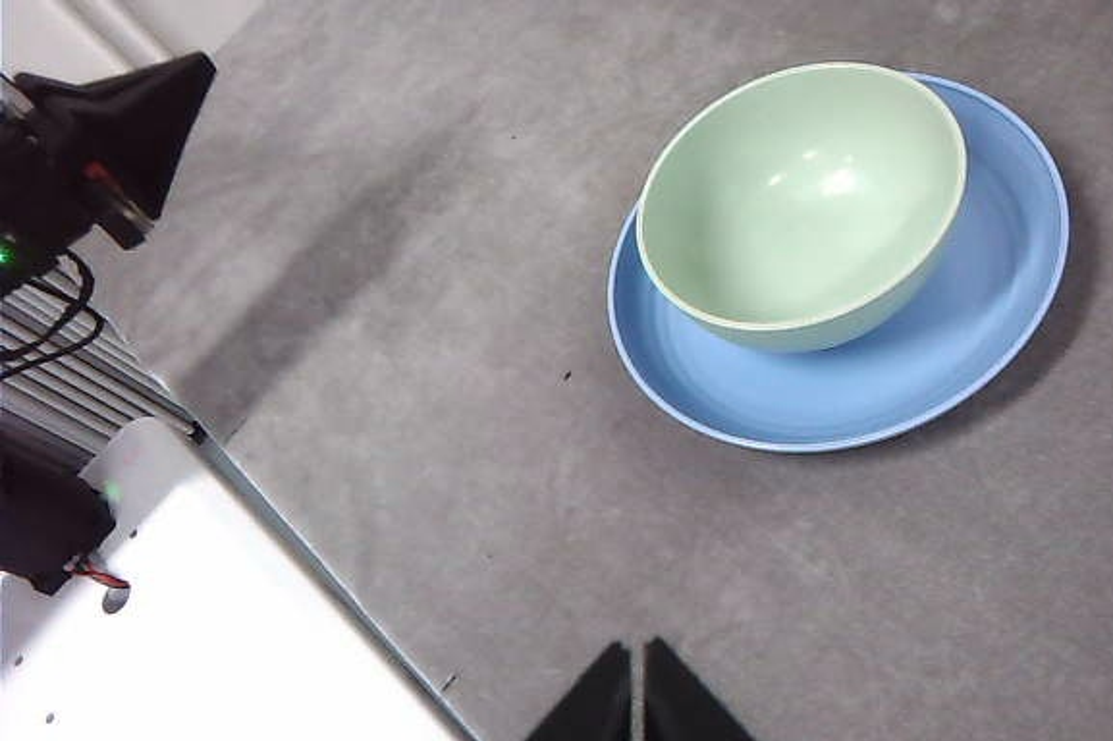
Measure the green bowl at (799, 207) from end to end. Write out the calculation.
Real span ≈ 13.6 cm
Endpoints: (735, 340), (862, 64)
Span in the image = √((862 − 735)² + (340 − 64)²) = 304 px
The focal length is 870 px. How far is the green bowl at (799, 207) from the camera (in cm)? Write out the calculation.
Depth = focal length × real span / span in the image = 870 × 13.6 / 304 = 38.9 cm
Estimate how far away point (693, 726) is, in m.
0.095
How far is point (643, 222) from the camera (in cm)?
38.9
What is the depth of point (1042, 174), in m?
0.366
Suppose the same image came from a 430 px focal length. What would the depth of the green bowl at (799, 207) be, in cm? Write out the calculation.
Depth = focal length × real span / span in the image = 430 × 13.6 / 304 = 19.2 cm
